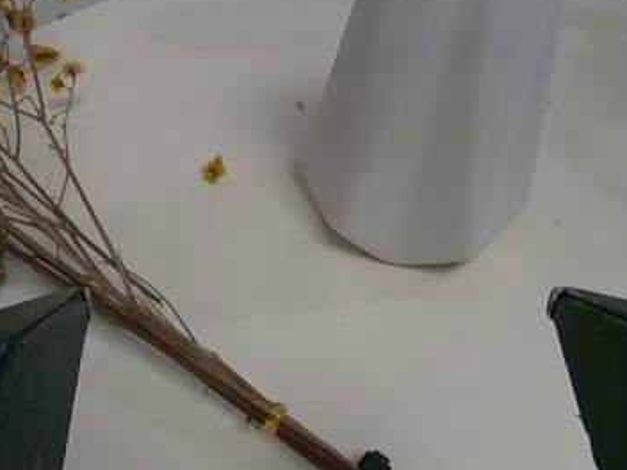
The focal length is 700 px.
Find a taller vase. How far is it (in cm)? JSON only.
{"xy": [419, 152], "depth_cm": 21.2}
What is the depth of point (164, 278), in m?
0.239
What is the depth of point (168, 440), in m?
0.197
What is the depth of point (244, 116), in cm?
30.8
